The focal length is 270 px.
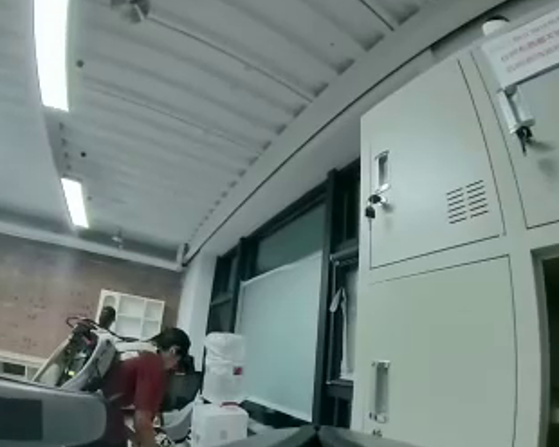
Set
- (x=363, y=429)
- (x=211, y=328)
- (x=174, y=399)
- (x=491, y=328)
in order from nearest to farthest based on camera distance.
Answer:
1. (x=491, y=328)
2. (x=363, y=429)
3. (x=174, y=399)
4. (x=211, y=328)

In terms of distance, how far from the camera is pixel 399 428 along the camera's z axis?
32.0 cm

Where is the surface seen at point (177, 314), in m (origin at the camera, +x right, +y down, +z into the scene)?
(-1.782, 1.481, 4.430)

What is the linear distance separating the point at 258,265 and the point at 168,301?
88.69 inches

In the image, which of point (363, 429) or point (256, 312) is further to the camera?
point (256, 312)

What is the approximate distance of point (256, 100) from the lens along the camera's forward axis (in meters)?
2.044

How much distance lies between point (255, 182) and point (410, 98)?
6.854 ft

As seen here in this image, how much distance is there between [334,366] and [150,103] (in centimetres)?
234.2

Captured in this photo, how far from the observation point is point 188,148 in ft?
8.505

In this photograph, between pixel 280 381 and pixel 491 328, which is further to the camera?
pixel 280 381

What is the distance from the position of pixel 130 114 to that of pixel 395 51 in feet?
6.562

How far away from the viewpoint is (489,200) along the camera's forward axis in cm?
34.7

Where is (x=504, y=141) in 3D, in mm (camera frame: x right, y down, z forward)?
(342, -151, 356)

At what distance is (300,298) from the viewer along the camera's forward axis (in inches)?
82.58

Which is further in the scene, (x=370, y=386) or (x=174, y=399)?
(x=174, y=399)

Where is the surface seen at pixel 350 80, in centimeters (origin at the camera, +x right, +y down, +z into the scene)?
(41.7, -91.8, 167.5)

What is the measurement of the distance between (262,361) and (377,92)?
2.294 metres

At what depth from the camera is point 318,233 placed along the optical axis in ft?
7.461

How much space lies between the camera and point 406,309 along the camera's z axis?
1.331 ft

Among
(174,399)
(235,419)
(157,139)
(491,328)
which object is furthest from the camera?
(157,139)

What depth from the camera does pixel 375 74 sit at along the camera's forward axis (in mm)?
1500

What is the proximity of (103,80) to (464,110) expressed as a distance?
7.706 feet

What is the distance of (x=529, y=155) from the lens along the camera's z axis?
0.313m
